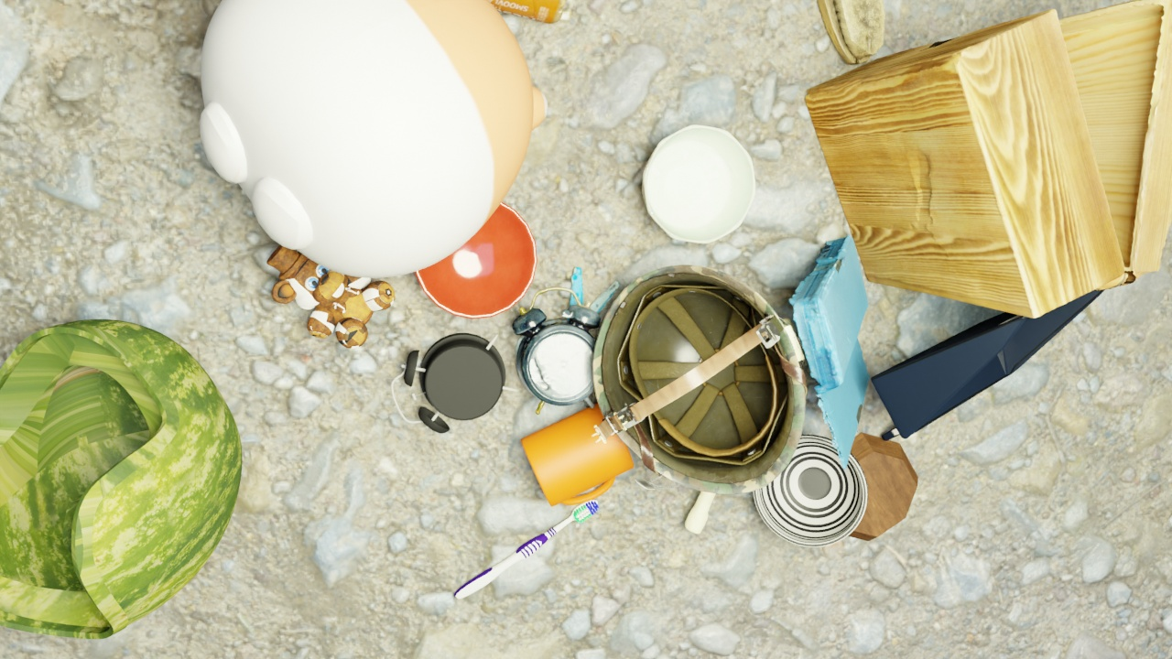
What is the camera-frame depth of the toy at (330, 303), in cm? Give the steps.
Edge pixels: (267, 261), (392, 304)
Physical span across the view: about 12.8 cm
Span in pixels = sqrt((392 - 267)^2 + (304 - 261)^2) = 132 px
Focal length: about 840 px
Distance from the camera = focal length * physical span / span in pixels = 840 * 12.8 / 132 = 81.5 cm
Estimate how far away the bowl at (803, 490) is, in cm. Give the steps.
Edge pixels: (854, 457), (783, 538)
Physical span across the view: about 12.0 cm
Span in pixels = sqrt((854 - 783)^2 + (538 - 457)^2) = 108 px
Distance from the camera = focal length * physical span / span in pixels = 840 * 12.0 / 108 = 93.3 cm
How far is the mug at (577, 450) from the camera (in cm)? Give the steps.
Edge pixels: (539, 486), (627, 446)
Physical span across the view: about 10.2 cm
Span in pixels = sqrt((627 - 539)^2 + (486 - 446)^2) = 97 px
Distance from the camera = focal length * physical span / span in pixels = 840 * 10.2 / 97 = 88.3 cm
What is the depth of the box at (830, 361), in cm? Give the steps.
Edge pixels: (816, 257), (847, 463)
Physical span across the view: about 21.0 cm
Span in pixels = sqrt((847 - 816)^2 + (463 - 257)^2) = 208 px
Distance from the camera = focal length * physical span / span in pixels = 840 * 21.0 / 208 = 84.8 cm
